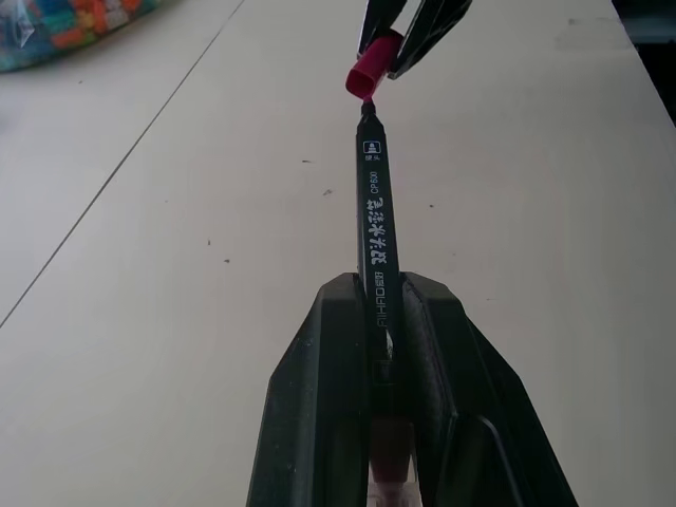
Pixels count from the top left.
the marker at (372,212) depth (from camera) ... 3.9 in
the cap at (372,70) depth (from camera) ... 5.1 in
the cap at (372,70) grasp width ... 0.4 in
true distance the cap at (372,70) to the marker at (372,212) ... 2.3 in
